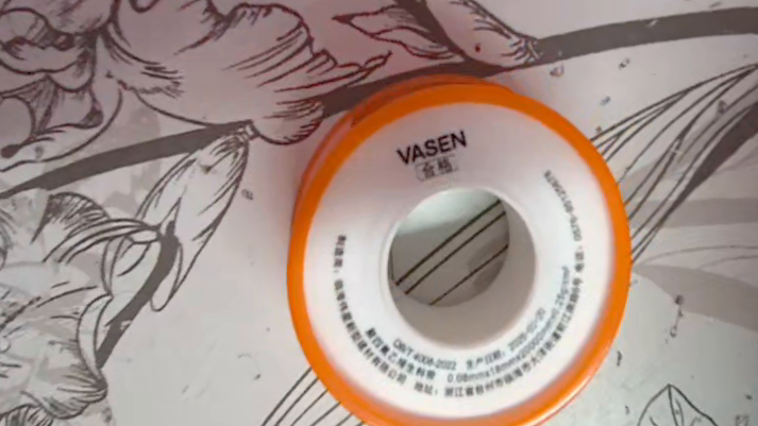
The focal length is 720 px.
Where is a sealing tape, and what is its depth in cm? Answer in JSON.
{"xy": [453, 376], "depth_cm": 14.7}
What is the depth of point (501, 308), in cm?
15.3
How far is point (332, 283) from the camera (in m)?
0.14
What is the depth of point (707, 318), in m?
0.18
